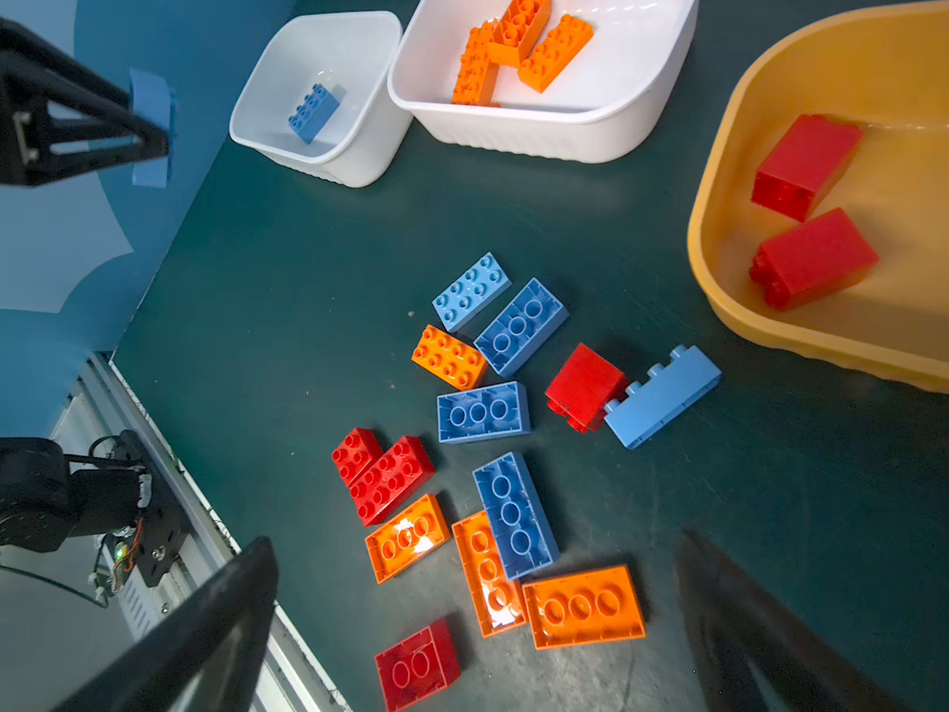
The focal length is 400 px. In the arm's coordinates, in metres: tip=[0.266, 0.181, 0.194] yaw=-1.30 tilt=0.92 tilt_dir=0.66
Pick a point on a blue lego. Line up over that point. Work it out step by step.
Blue lego: at (686, 379)
Going straight down, the gripper lands at: (594, 529)
Offset right in the picture ≈ 0.064 m
Offset up in the picture ≈ 0.076 m
Picture right, in the arm's axes = (cos(yaw), sin(yaw)) = (cos(-1.30), sin(-1.30)) = (0.267, -0.964)
Picture up, in the arm's axes = (-sin(yaw), cos(yaw)) = (0.964, 0.267)
Move = offset right × picture right + offset up × picture up = 0.064 × (0.267, -0.964) + 0.076 × (0.964, 0.267) = (0.090, -0.041) m
New position = tip + move = (0.266, 0.181) + (0.090, -0.041) = (0.356, 0.140) m
Distance to move = √(0.090² + (-0.041)²) = 0.099 m
Already lined up (within 0.02 m)? 0.099 ≥ 0.02, so no
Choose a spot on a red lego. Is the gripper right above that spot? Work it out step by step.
Red lego: at (805, 164)
Going straight down, the gripper lands at: (594, 529)
Offset right in the picture ≈ 0.142 m
Offset up in the picture ≈ 0.183 m
Picture right, in the arm's axes = (cos(yaw), sin(yaw)) = (cos(-1.30), sin(-1.30)) = (0.267, -0.964)
Picture up, in the arm's axes = (-sin(yaw), cos(yaw)) = (0.964, 0.267)
Move = offset right × picture right + offset up × picture up = 0.142 × (0.267, -0.964) + 0.183 × (0.964, 0.267) = (0.214, -0.088) m
New position = tip + move = (0.266, 0.181) + (0.214, -0.088) = (0.480, 0.093) m
Distance to move = √(0.214² + (-0.088)²) = 0.231 m
Lined up (within 0.02 m)? 0.231 ≥ 0.02, so no
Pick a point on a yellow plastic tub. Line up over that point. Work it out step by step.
Yellow plastic tub: at (923, 70)
Going straight down, the gripper lands at: (594, 529)
Offset right in the picture ≈ 0.197 m
Offset up in the picture ≈ 0.214 m
Picture right, in the arm's axes = (cos(yaw), sin(yaw)) = (cos(-1.30), sin(-1.30)) = (0.267, -0.964)
Picture up, in the arm's axes = (-sin(yaw), cos(yaw)) = (0.964, 0.267)
Move = offset right × picture right + offset up × picture up = 0.197 × (0.267, -0.964) + 0.214 × (0.964, 0.267) = (0.259, -0.133) m
New position = tip + move = (0.266, 0.181) + (0.259, -0.133) = (0.525, 0.048) m
Distance to move = √(0.259² + (-0.133)²) = 0.291 m
Already lined up (within 0.02 m)? 0.291 ≥ 0.02, so no
